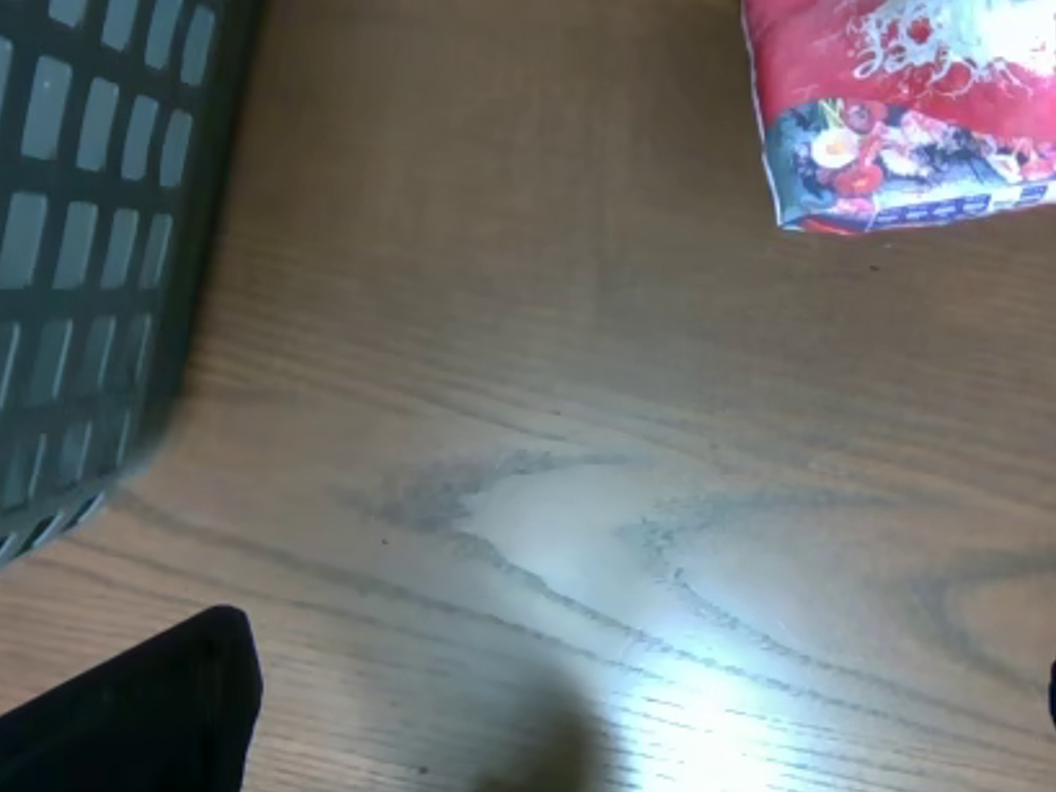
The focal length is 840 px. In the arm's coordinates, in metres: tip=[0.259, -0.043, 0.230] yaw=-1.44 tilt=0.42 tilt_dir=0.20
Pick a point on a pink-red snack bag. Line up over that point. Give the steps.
Pink-red snack bag: at (961, 24)
Spot straight below the gripper: (665, 425)
Error right in the image: about 0.092 m
Error up in the image: about 0.135 m
Image right, in the arm's axes = (cos(yaw), sin(yaw)) = (cos(-1.44), sin(-1.44)) = (0.130, -0.991)
Image up, in the arm's axes = (-sin(yaw), cos(yaw)) = (0.991, 0.130)
Move = error right * image right + error up * image up = 0.092 * (0.130, -0.991) + 0.135 * (0.991, 0.130) = (0.146, -0.074) m
Goal = tip + move = (0.259, -0.043) + (0.146, -0.074) = (0.405, -0.117) m
Length of the move = sqrt(0.146^2 + (-0.074)^2) = 0.164 m
Lined up before moving (within 0.02 m)? 0.164 >= 0.02, so no
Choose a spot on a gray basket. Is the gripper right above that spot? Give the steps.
Gray basket: at (37, 16)
Spot straight below the gripper: (665, 425)
Error right in the image: about -0.158 m
Error up in the image: about 0.116 m
Image right, in the arm's axes = (cos(yaw), sin(yaw)) = (cos(-1.44), sin(-1.44)) = (0.130, -0.991)
Image up, in the arm's axes = (-sin(yaw), cos(yaw)) = (0.991, 0.130)
Move = error right * image right + error up * image up = -0.158 * (0.130, -0.991) + 0.116 * (0.991, 0.130) = (0.094, 0.172) m
Goal = tip + move = (0.259, -0.043) + (0.094, 0.172) = (0.353, 0.129) m
Length of the move = sqrt(0.094^2 + 0.172^2) = 0.196 m
Lined up (within 0.02 m)? 0.196 >= 0.02, so no
